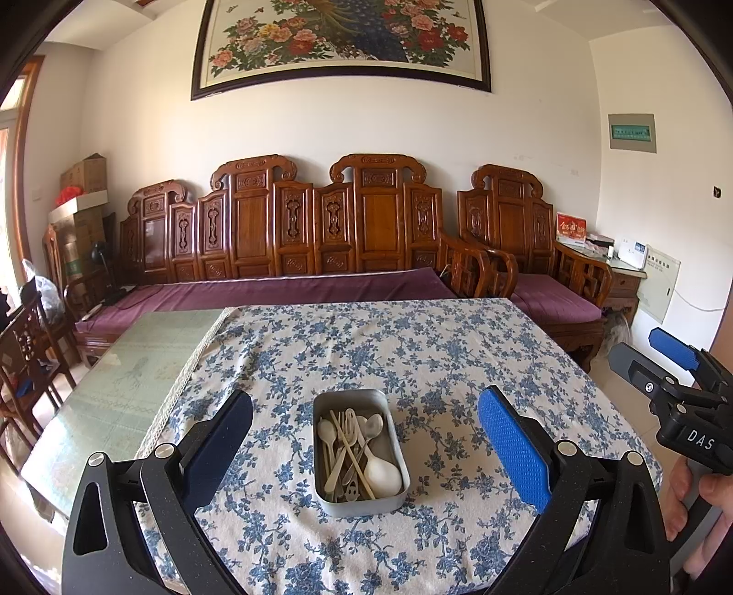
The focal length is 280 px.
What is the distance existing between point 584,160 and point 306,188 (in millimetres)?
1949

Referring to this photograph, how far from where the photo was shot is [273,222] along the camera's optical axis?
1422mm

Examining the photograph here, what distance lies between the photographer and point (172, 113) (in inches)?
43.93

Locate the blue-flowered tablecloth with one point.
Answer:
(412, 348)

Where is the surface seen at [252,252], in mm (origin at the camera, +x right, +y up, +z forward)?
(-632, 326, 1451)

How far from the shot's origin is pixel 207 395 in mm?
502

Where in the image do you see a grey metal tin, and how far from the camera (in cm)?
[321, 492], 31.3 cm

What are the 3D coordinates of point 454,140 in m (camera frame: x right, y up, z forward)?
(0.509, 0.990, 1.354)

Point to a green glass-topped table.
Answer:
(128, 366)

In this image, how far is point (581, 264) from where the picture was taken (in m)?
1.247

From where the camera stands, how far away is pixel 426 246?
1.499 m

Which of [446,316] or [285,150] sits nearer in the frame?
[446,316]

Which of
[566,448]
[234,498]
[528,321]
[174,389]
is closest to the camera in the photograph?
[566,448]

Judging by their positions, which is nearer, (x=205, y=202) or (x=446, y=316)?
(x=446, y=316)

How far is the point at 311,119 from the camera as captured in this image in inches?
50.03

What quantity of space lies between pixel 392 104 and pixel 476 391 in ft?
4.945

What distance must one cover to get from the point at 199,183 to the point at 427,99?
1.418 m

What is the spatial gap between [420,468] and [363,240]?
126.4cm

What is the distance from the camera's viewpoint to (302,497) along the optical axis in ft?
1.091

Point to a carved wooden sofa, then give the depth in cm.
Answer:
(321, 238), 145.9 cm

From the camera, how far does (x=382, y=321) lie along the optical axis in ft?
2.621
